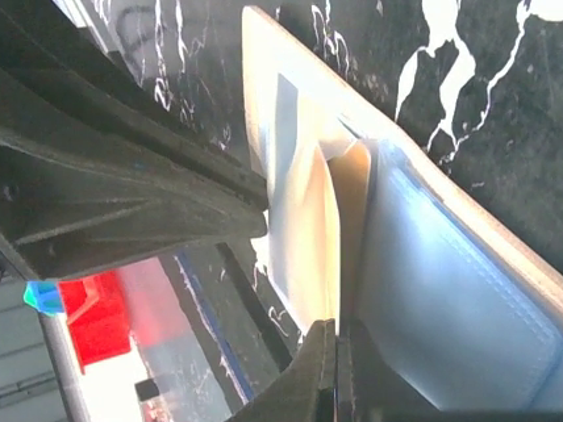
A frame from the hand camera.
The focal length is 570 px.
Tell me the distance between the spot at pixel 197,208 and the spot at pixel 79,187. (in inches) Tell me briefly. ~1.4 in
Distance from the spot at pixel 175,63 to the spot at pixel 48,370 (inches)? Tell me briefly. Best guess: 96.1 in.
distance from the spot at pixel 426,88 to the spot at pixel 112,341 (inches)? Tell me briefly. Roughly 33.3 in.
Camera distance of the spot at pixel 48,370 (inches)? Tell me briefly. Depth: 96.0 in.
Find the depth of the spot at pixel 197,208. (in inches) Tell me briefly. Depth: 7.6 in.
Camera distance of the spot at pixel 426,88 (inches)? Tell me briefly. It's roughly 4.9 in from the lens.
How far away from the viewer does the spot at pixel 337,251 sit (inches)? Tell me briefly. Roughly 6.2 in.
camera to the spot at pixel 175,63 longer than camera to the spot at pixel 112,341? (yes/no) No
